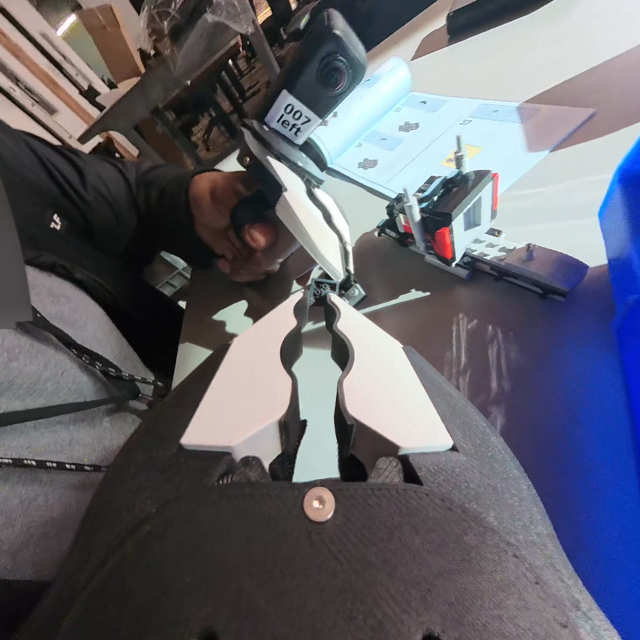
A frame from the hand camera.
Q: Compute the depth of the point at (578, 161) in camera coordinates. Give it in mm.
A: Estimated at 180 mm.
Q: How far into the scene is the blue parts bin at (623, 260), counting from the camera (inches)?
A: The blue parts bin at (623, 260) sits about 4.2 in away.
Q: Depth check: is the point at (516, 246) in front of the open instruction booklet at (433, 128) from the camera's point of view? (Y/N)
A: Y.
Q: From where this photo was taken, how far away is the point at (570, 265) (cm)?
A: 13.7 cm, roughly.
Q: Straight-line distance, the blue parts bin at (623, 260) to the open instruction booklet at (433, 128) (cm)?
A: I get 23.0 cm.
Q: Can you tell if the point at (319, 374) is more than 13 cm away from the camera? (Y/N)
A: Y.
